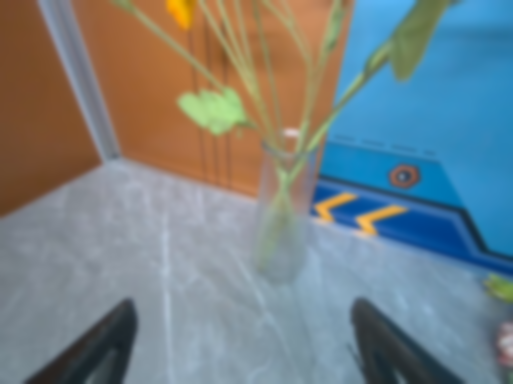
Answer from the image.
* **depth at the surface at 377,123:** 35 centimetres
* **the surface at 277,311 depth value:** 30 centimetres
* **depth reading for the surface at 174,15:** 27 centimetres
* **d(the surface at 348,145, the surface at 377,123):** 5 centimetres
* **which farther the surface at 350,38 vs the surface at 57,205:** the surface at 57,205
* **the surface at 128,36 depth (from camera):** 44 centimetres
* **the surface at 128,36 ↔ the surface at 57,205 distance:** 38 centimetres
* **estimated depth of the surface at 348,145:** 39 centimetres
